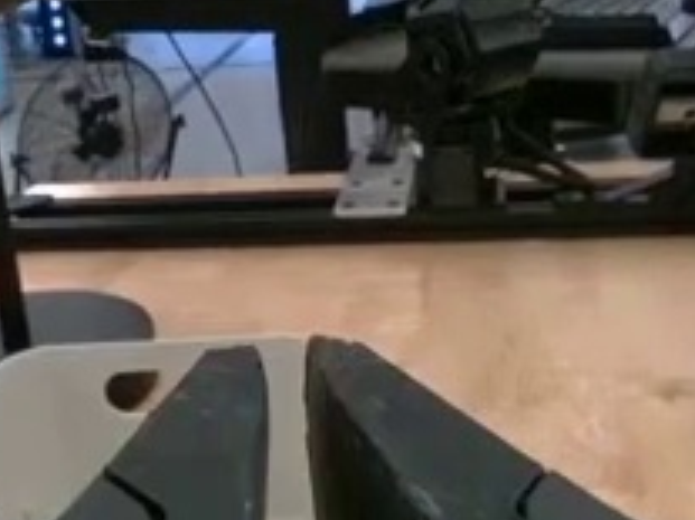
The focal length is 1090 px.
### Give me the range from the camera to the spot at x=146, y=451. Reply in plain English.
Looks like 79 mm.

### Depth reading at the spot at x=162, y=119? Reply in plain English.
Somewhere near 3495 mm.

### Tell me the distance from the camera to the spot at x=458, y=283. Reply in plain English.
691 mm.

### What's the distance from my viewpoint to the spot at x=139, y=169? Reply in plain English.
Looks like 3460 mm.

### Compute the norm of the vector from the spot at x=565, y=353 to the spot at x=458, y=283. Reply in plain English.
Straight line: 112 mm.

### the spot at x=565, y=353 or the spot at x=512, y=135 nearer to camera
Reply in plain English.
Going with the spot at x=565, y=353.

### Depth reading at the spot at x=465, y=347? Reply in plain English.
The camera is 609 mm from the spot at x=465, y=347.

